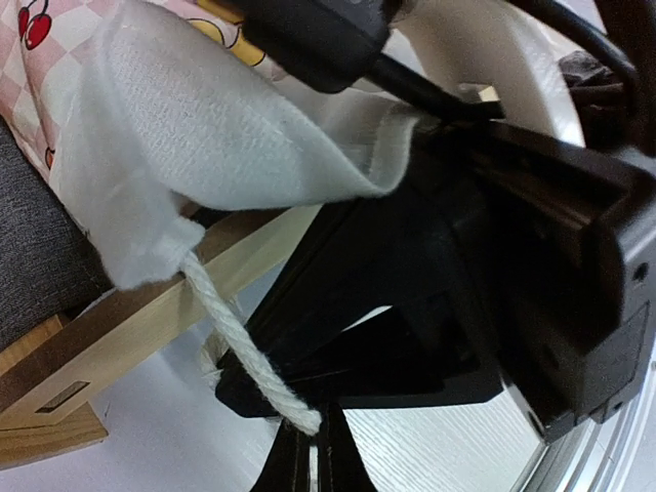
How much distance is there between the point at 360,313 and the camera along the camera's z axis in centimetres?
7.2

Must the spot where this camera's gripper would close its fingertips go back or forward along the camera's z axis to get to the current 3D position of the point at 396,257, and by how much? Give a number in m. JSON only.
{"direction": "back", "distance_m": 0.033}

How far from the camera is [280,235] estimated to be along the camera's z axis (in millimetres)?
115

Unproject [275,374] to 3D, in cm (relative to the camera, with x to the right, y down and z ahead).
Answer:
(-1.1, 3.5, 8.6)

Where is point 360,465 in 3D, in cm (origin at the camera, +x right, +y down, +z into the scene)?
(0.9, 4.8, 6.3)

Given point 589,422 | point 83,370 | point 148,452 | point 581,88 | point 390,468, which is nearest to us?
point 581,88

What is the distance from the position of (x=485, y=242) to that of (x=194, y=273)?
68 millimetres

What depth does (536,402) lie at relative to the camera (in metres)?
0.062

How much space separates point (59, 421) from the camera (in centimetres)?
10.7

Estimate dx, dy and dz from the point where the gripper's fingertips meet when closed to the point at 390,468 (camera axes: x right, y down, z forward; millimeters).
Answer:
(41, 78, 75)

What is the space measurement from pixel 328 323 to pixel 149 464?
15.1cm

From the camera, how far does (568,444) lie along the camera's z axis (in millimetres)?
186

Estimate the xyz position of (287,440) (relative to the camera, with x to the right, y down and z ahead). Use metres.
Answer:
(-0.007, 0.047, 0.072)

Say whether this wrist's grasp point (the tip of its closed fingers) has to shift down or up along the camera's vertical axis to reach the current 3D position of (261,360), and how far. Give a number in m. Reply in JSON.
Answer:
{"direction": "up", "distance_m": 0.022}

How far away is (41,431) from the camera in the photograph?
0.090 m

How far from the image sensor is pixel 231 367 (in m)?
0.094

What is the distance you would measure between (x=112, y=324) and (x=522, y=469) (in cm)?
26.1

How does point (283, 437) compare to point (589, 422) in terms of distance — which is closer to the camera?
point (283, 437)

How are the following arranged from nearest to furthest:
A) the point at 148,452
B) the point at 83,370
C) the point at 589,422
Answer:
the point at 83,370 < the point at 148,452 < the point at 589,422

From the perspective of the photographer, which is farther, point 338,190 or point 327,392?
point 327,392

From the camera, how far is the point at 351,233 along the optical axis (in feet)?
0.230

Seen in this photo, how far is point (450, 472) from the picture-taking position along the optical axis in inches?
6.77

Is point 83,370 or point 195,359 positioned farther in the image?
point 195,359

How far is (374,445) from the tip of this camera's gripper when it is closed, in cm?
10.6

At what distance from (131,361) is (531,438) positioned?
0.253m

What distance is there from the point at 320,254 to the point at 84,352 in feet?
0.233

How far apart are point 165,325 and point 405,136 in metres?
0.088
